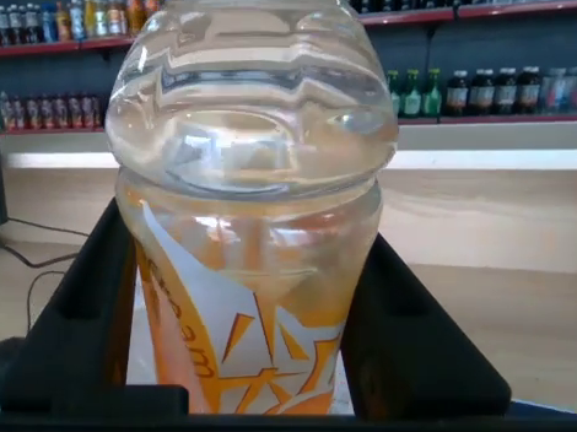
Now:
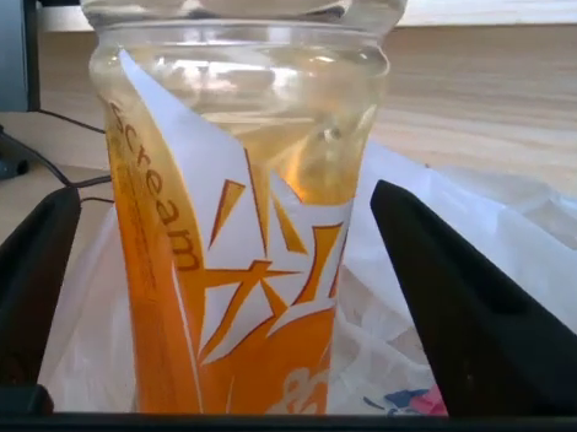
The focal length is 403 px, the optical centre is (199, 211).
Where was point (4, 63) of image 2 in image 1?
out of view
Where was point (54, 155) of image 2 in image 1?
[14, 235]
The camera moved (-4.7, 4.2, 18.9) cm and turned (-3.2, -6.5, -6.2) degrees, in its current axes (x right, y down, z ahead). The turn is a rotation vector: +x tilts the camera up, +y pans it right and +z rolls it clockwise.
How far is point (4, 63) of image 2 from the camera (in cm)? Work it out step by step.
Same point in image 1: out of view, so can't triangulate
Depth by eye ≈ 30.0 cm
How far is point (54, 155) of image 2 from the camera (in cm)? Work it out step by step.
Same point in image 1: (14, 235)
Lens distortion: small
Without the rotation = (14, 235) rotated by (3.2, 6.5, 6.2) degrees = (67, 195)
Shift in y = 195 − 155 = 40 px
Pixels from centre = 195 − 211 = -16 px
Depth = (focal length × move down − pixels from centre × move ahead) ÷ shift = (403 × 4.2 − (-16) × 18.9) ÷ 40 = (1692.6 − (-302.4)) ÷ 40 = 1995 ÷ 40 = 49.9 cm
